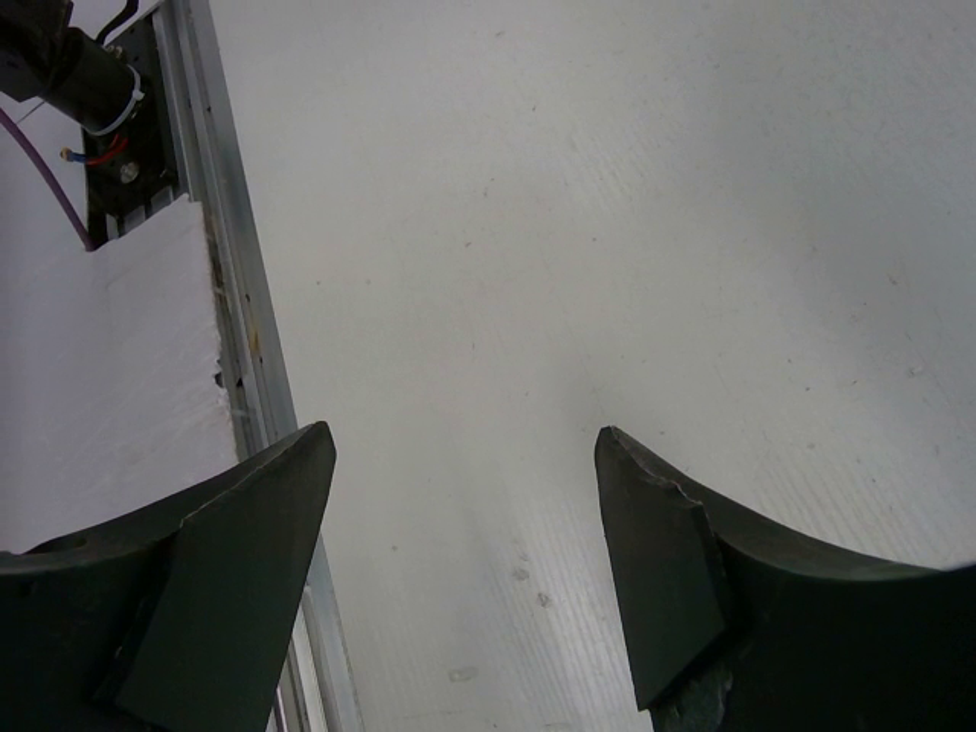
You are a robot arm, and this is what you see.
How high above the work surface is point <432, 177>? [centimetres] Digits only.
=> 0.0
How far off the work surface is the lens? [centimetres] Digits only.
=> 27.1
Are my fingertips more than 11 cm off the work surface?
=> yes
